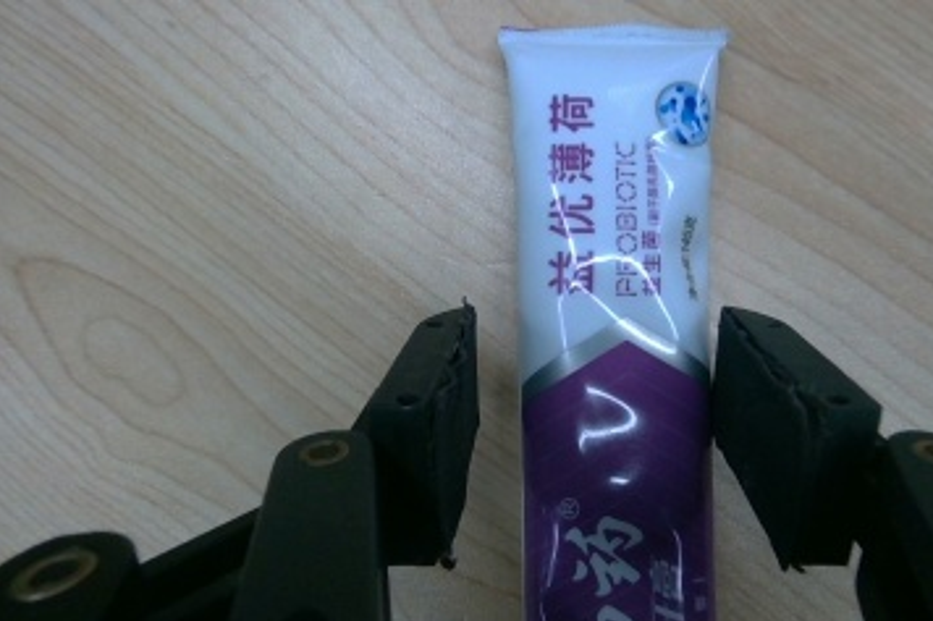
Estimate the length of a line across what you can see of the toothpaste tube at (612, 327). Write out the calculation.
Actual size ≈ 3.2 cm
Endpoints: (522, 327), (706, 327)
Size in the image = 706 - 522 = 184 px
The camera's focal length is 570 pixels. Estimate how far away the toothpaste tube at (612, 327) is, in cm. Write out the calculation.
Distance from the camera = focal length · actual size / size in the image = 570 · 3.2 / 184 = 9.9 cm
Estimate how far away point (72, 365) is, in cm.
11.8
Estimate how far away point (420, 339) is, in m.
0.09
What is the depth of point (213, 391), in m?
0.12
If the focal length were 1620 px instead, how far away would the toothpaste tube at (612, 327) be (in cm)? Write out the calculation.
Distance from the camera = focal length · actual size / size in the image = 1620 · 3.2 / 184 = 28.2 cm
